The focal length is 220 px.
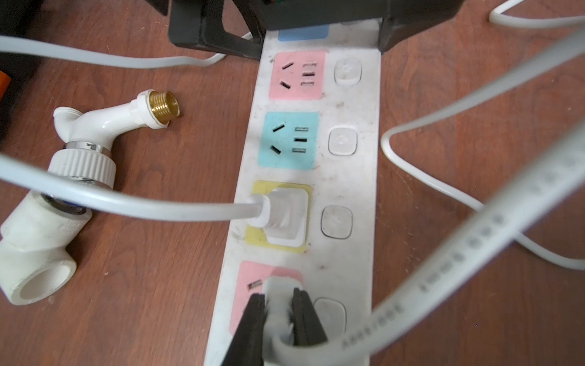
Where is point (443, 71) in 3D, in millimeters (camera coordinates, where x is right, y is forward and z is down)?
(108, 165, -75)

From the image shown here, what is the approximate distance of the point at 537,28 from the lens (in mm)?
165

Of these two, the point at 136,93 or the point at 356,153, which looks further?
the point at 136,93

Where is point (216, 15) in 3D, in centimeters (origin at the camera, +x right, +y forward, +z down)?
(-3.6, 10.4, -7.4)

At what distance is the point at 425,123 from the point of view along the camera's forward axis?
0.515 feet

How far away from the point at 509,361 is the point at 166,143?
250 millimetres

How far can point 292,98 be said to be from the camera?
13.1 centimetres

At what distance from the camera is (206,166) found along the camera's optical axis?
6.59 inches

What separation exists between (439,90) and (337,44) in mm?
84

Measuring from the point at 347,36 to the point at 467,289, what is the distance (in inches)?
5.97

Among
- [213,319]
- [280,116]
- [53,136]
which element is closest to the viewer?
[213,319]

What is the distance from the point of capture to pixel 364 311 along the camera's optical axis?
0.10m

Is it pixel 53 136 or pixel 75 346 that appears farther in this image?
pixel 53 136

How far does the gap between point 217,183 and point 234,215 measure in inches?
3.92

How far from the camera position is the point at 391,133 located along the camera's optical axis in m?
0.16

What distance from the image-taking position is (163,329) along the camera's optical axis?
0.14 meters

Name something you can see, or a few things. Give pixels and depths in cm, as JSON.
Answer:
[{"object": "plug", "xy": [278, 286], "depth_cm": 9.3}, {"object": "strip", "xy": [351, 176], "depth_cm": 11.4}]

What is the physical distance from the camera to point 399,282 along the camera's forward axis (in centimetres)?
13.5
